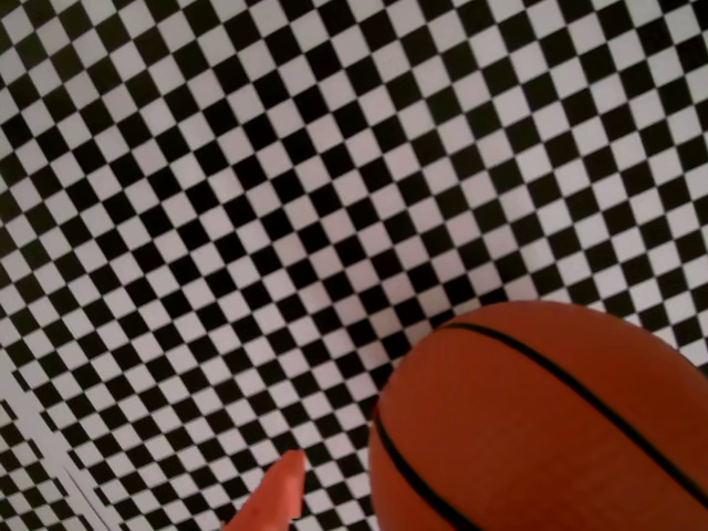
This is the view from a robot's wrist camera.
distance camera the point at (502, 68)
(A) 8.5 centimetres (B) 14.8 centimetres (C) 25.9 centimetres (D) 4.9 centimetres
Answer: (A) 8.5 centimetres
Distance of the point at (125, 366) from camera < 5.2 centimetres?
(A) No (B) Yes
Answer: (A) No
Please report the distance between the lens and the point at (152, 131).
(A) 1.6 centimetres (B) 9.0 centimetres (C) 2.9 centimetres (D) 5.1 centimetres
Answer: (B) 9.0 centimetres
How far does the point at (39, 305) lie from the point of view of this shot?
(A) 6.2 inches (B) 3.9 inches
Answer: (B) 3.9 inches
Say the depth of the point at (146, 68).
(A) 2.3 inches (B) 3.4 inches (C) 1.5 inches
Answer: (B) 3.4 inches
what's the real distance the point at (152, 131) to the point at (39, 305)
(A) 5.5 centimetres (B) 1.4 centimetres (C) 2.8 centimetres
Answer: (A) 5.5 centimetres
